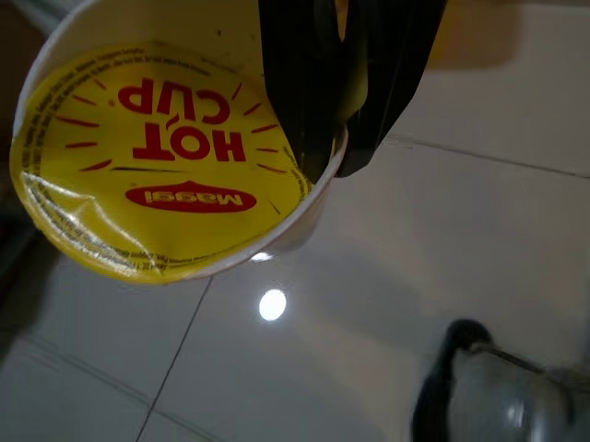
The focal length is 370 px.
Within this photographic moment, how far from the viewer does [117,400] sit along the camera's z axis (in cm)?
63.8

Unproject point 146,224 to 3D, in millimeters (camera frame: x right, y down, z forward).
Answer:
(-38, -1, 93)

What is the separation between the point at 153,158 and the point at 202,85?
0.117 feet

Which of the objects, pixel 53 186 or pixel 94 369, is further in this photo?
pixel 94 369

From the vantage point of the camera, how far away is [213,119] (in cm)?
12.6

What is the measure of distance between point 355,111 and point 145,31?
0.083 m

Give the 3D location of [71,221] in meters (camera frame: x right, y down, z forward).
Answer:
(-0.054, -0.001, 0.087)

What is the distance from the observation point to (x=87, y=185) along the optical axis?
94 millimetres

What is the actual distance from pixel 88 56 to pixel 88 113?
1.8 cm

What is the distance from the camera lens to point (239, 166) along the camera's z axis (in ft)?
0.398

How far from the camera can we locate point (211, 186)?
11.2 centimetres

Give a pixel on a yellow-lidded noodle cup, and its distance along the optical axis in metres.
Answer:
(158,176), 0.107 metres

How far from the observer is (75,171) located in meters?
0.095

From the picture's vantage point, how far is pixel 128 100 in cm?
11.2

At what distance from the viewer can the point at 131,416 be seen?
62.2 cm

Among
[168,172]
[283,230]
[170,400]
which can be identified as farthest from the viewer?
[170,400]

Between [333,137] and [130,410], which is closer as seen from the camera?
[333,137]

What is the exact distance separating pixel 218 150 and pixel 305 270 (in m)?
0.500
